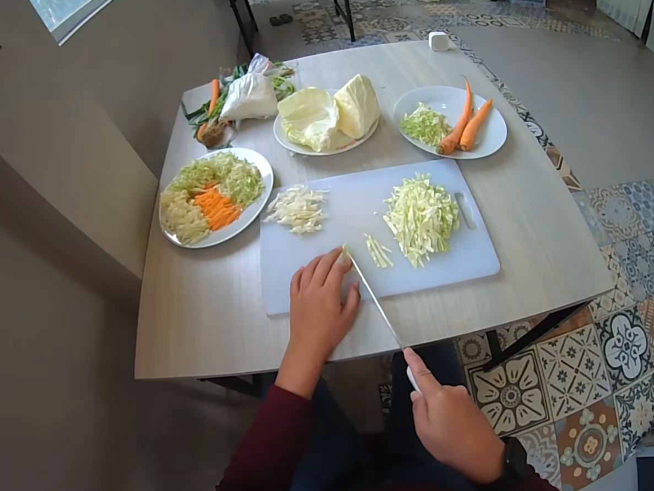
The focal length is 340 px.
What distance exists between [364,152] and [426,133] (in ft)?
0.40

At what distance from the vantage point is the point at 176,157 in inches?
28.14

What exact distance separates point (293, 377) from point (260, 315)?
0.383 ft

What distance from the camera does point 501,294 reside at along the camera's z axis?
439 mm

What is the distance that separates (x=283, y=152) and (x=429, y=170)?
0.913ft

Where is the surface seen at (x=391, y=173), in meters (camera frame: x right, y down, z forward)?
(0.111, -0.123, 0.565)

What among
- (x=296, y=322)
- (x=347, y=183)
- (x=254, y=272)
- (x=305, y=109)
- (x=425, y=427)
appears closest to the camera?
(x=425, y=427)

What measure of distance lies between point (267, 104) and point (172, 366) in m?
0.55

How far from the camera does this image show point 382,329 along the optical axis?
44.3 cm

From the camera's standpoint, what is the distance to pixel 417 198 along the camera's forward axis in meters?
0.50

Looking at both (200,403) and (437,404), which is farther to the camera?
(200,403)

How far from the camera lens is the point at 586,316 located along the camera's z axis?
3.413 feet

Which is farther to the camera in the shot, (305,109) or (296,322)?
(305,109)

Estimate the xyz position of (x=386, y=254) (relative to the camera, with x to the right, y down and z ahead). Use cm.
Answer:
(8.6, 1.3, 48.5)

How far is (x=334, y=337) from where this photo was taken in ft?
1.39

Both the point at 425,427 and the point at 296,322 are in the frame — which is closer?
the point at 425,427

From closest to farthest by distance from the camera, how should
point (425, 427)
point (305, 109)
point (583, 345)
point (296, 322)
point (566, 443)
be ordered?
point (425, 427) < point (296, 322) < point (305, 109) < point (566, 443) < point (583, 345)

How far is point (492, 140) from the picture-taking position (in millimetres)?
574

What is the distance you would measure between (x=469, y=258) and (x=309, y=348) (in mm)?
258

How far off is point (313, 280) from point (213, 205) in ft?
0.81

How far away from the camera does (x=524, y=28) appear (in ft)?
7.54

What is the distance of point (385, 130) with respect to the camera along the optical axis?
0.63 meters

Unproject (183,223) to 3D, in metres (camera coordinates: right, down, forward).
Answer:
(-0.245, -0.040, 0.546)
